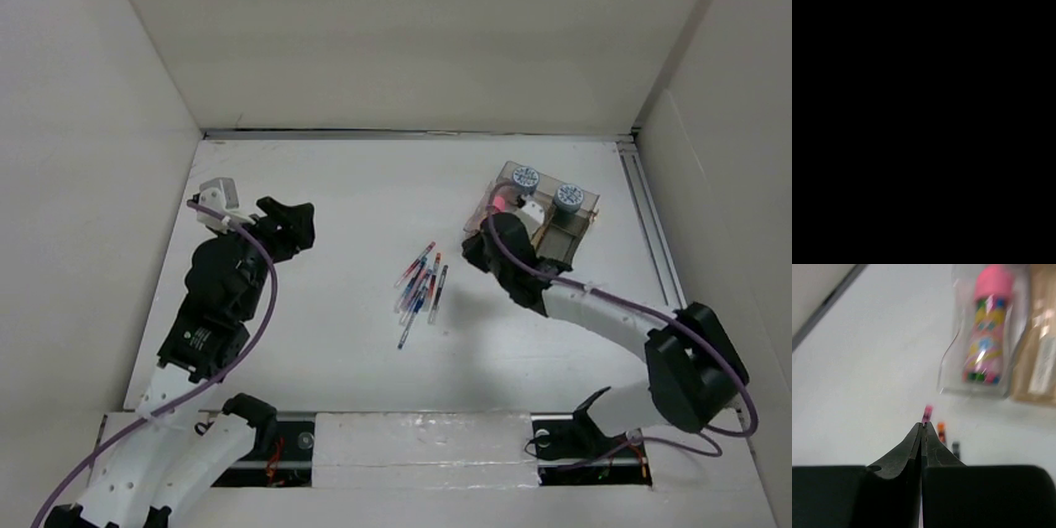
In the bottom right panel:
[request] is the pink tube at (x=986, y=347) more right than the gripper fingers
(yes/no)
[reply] Yes.
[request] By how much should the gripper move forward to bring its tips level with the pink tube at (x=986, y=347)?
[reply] 4.0 in ahead.
